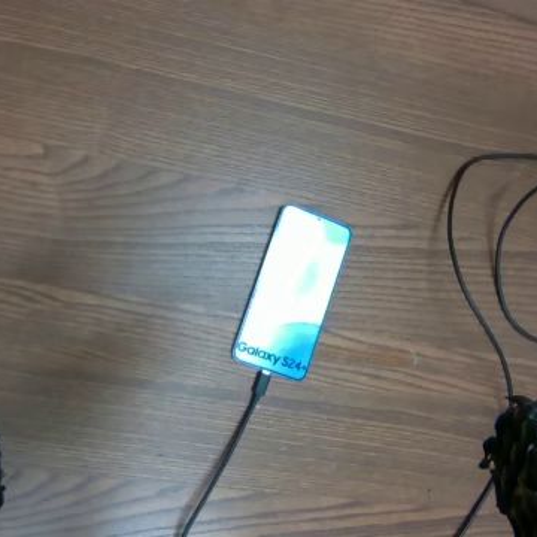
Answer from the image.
the phone side relative to gripper (left/right)	right
the phone offset from the gripper tips along pointing direction	35.2 cm
